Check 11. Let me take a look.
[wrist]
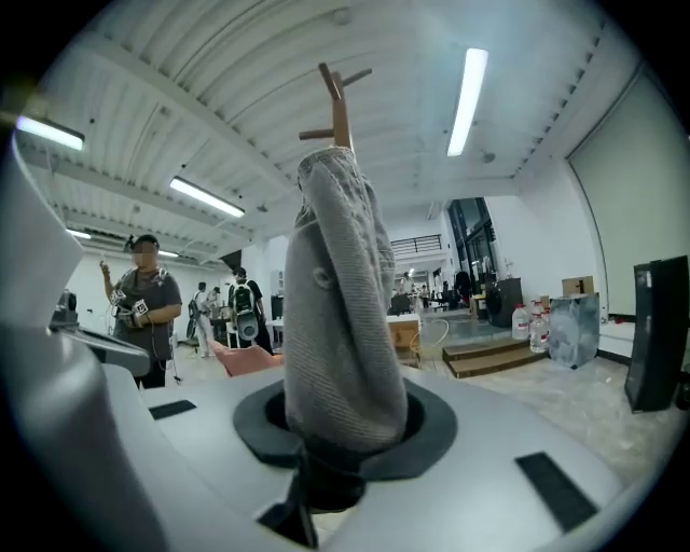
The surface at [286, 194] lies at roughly 2.74 meters from the camera.
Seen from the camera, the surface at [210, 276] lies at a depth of 4.75 meters.
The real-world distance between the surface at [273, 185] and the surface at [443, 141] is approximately 2.75 meters.
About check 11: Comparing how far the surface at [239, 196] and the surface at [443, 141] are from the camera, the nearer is the surface at [443, 141].
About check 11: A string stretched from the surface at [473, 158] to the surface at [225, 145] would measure 3.69 meters.
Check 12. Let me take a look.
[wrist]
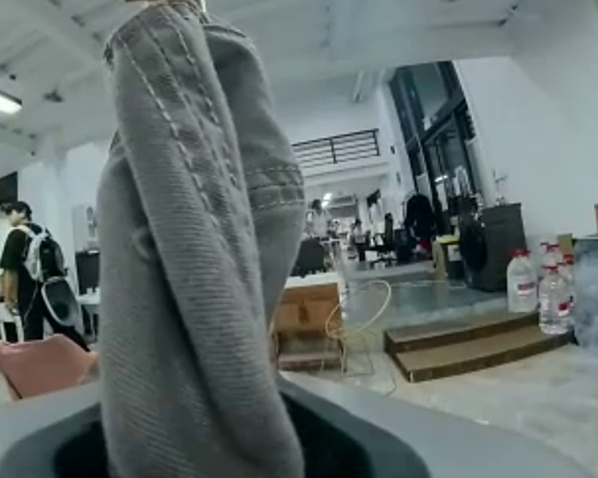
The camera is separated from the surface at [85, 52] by 1.77 meters.
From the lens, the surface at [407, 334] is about 2.91 meters away.
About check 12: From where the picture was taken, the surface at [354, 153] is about 7.39 meters away.
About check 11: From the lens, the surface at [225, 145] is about 1.46 meters away.
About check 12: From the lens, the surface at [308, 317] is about 2.67 meters away.
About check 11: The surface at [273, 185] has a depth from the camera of 2.45 meters.
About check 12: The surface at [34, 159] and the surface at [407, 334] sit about 5.17 meters from each other.
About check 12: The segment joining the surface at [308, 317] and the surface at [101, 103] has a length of 3.34 meters.
